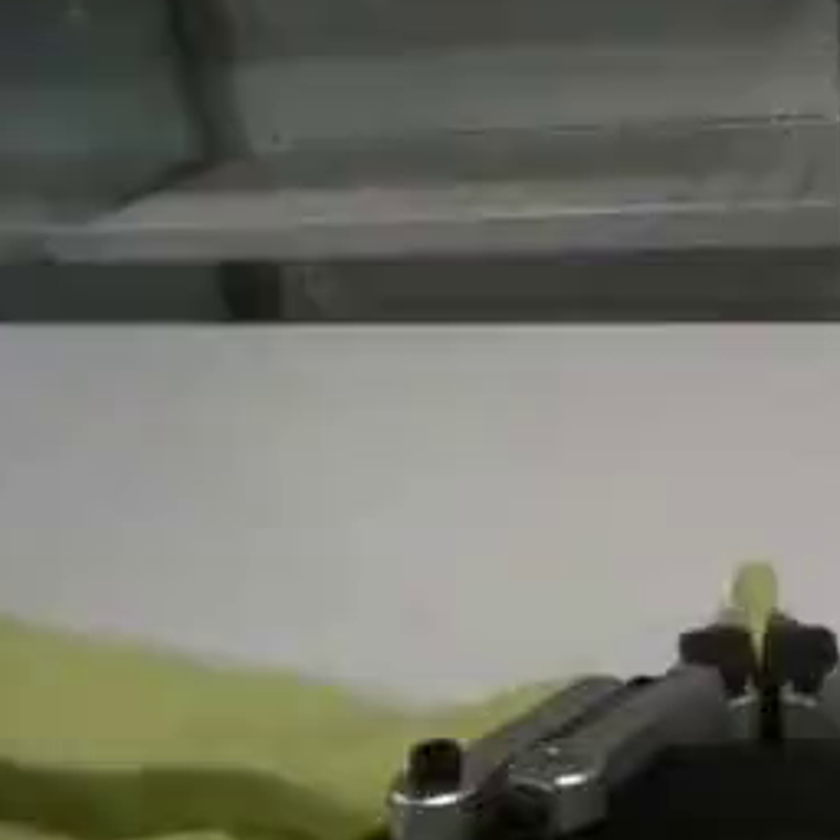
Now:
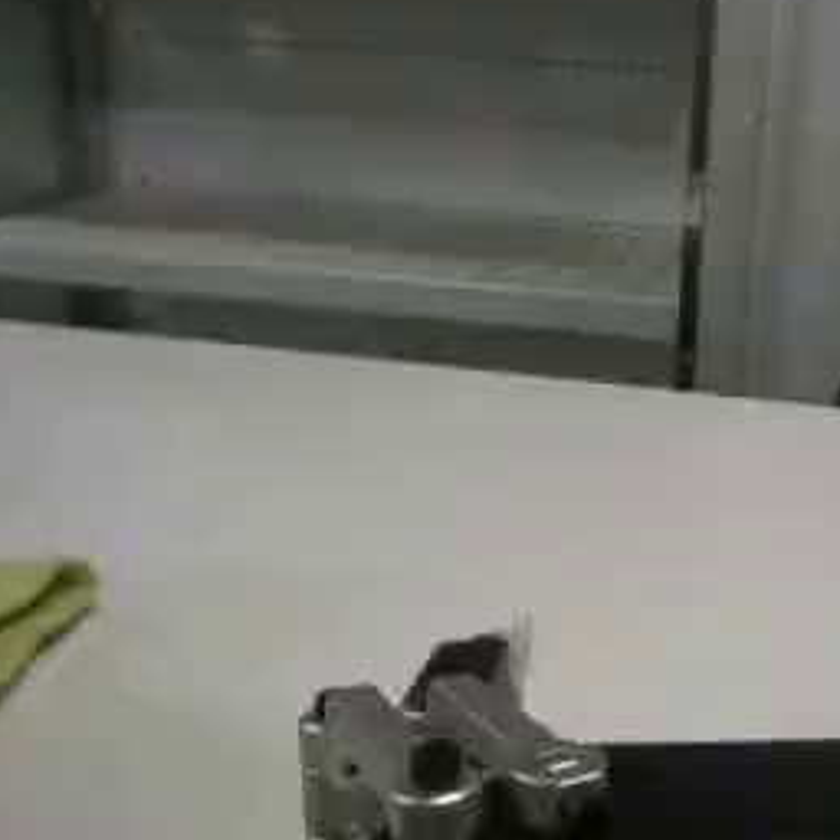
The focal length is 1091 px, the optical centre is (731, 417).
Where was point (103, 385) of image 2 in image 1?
[230, 392]
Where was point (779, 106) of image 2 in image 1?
out of view
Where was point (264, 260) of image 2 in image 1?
[398, 210]
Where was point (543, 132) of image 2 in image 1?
[669, 28]
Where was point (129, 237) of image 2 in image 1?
[265, 203]
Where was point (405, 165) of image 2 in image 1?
[529, 86]
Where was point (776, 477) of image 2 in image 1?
out of view
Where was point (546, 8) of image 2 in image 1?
out of view
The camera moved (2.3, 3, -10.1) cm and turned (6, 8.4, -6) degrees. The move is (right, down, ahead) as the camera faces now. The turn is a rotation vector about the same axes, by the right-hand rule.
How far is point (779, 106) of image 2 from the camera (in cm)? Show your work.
Same point in image 1: out of view, so can't triangulate
Depth by eye ≈ 151.7 cm
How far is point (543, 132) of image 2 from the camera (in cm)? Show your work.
Same point in image 1: (669, 28)
Lens distortion: small
Without the rotation = (669, 28) rotated by (-6, -8.4, 6) degrees = (546, 135)
Shift in x = 546 - 543 = 3 px, too small to triangulate
Depth by eye ≈ 142.2 cm
